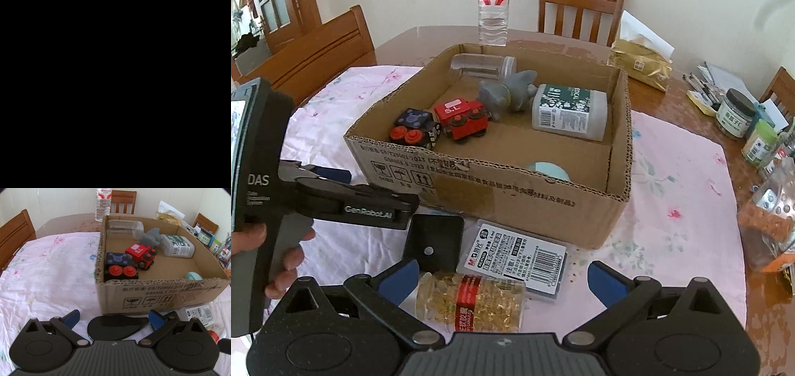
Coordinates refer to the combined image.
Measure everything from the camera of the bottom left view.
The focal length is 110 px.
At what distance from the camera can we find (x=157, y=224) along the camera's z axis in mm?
273

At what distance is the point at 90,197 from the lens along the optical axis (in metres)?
0.852

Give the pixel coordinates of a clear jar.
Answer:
(124, 228)

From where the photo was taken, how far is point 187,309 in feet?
0.511

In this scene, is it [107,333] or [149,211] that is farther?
[149,211]

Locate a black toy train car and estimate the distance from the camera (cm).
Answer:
(120, 266), 16.4 cm

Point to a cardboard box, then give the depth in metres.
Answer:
(158, 298), 0.123 metres

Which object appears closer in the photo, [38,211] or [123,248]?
[123,248]

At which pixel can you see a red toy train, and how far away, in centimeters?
(142, 255), 18.2 centimeters

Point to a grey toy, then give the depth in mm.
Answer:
(151, 238), 202 mm

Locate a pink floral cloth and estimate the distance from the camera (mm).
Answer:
[47, 269], 205 mm

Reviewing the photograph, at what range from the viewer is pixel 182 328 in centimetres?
7.6

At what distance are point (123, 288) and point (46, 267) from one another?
0.202 metres

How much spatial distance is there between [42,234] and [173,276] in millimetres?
489

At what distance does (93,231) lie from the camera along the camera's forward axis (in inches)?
13.17

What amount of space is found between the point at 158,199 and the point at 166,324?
1384 millimetres

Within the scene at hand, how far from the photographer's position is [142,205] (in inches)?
37.78

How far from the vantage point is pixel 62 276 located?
195 millimetres

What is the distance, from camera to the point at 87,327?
13.1 centimetres

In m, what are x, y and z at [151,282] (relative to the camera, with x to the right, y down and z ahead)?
(0.036, -0.003, 0.100)

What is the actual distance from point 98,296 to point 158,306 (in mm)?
87

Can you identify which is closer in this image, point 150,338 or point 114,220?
point 150,338

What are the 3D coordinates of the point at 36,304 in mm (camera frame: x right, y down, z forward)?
(-139, 34, 152)
